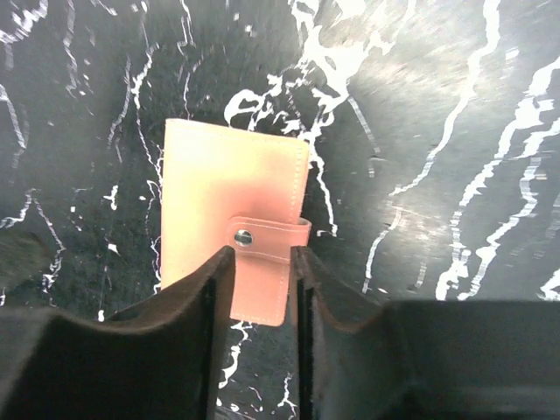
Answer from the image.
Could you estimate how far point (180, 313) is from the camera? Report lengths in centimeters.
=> 7.7 cm
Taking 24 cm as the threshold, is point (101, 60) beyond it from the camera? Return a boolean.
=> False
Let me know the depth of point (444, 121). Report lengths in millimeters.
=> 163 mm
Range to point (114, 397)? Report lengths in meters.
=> 0.049 m
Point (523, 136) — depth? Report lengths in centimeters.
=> 15.9 cm
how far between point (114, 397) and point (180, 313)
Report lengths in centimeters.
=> 2.9 cm
